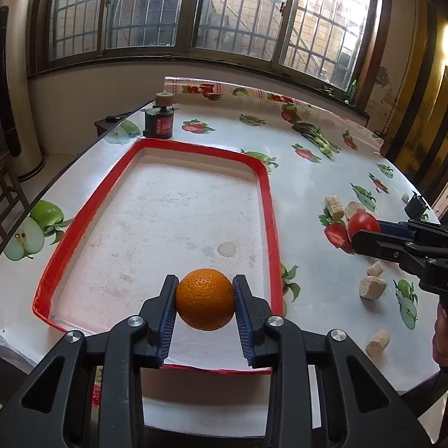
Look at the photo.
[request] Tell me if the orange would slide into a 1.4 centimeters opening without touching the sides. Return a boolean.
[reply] false
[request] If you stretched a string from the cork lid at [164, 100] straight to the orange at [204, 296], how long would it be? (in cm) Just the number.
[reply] 36.4
